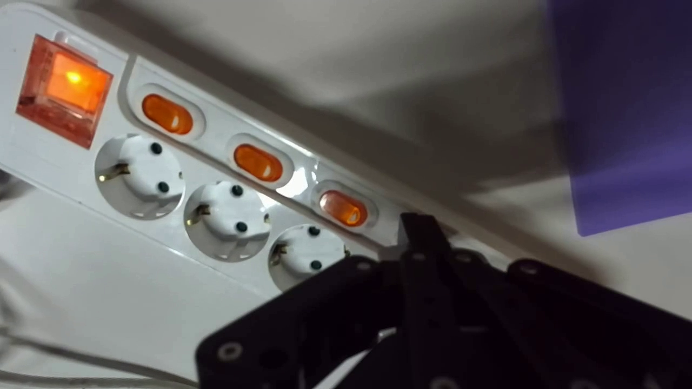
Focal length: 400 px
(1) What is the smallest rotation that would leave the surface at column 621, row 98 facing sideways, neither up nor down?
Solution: 90 degrees
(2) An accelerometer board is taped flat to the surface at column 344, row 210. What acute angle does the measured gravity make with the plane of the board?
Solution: 83 degrees
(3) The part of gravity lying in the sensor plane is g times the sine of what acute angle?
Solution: 19 degrees
